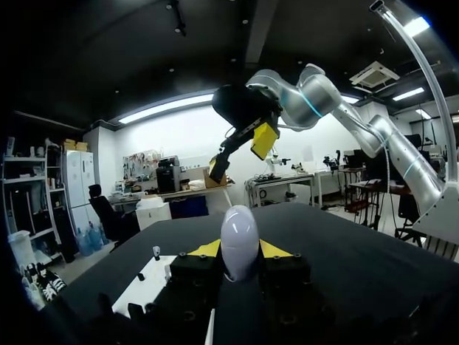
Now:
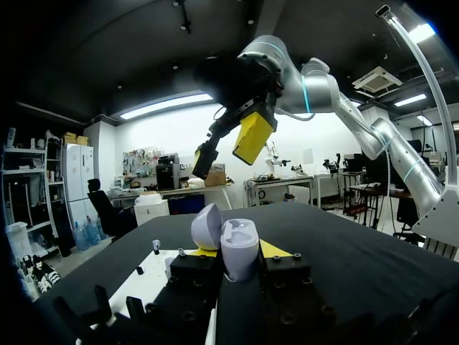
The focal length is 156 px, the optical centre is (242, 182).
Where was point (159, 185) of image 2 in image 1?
[159, 188]
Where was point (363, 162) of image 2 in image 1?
[363, 158]
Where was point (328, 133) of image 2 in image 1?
[327, 130]
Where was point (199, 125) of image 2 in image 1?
[197, 127]
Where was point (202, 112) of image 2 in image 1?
[200, 114]
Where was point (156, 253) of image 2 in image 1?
[157, 258]
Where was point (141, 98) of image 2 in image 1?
[139, 102]
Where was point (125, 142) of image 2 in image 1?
[125, 146]
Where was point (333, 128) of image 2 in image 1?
[331, 126]
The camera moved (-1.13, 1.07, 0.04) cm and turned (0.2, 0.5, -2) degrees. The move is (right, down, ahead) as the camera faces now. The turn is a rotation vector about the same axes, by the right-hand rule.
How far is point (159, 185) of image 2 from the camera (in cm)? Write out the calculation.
In image 1: (159, 188)
Lens distortion: too large to triangulate
Estimated depth ≈ 250.8 cm
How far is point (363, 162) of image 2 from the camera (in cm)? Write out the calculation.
In image 1: (363, 158)
Lens distortion: too large to triangulate
Estimated depth ≈ 236.8 cm
